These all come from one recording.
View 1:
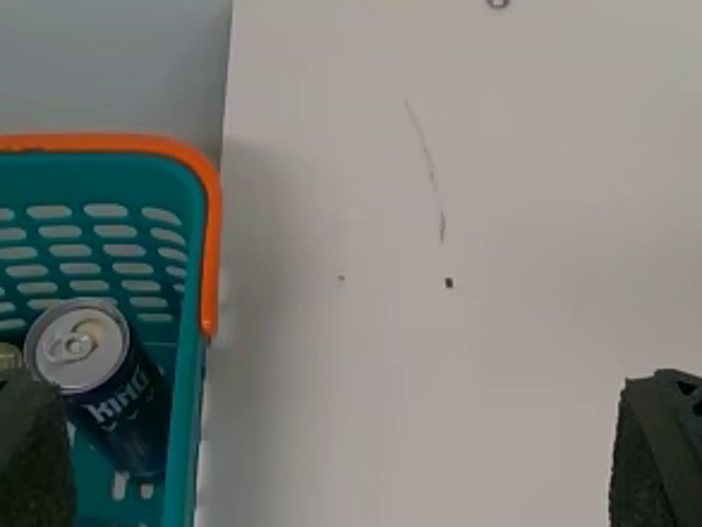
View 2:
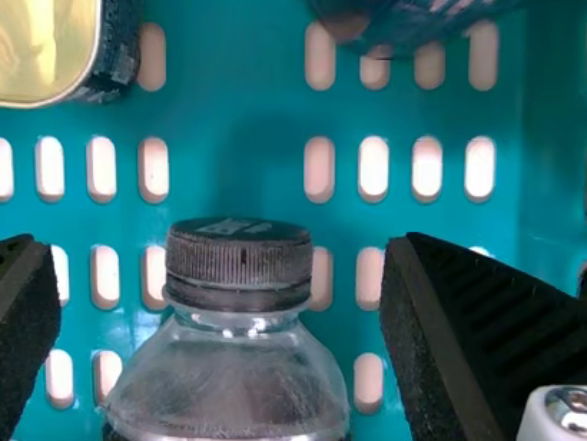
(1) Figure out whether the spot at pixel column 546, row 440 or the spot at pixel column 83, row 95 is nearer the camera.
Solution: spot at pixel column 546, row 440
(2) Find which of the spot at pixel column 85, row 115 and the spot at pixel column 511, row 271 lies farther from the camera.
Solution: spot at pixel column 85, row 115
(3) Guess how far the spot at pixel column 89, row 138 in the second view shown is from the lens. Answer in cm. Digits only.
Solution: 18.5
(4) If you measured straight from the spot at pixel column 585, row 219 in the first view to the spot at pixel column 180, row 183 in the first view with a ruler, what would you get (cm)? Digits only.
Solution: 22.0
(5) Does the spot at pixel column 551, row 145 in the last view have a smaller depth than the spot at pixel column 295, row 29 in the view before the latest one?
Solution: yes
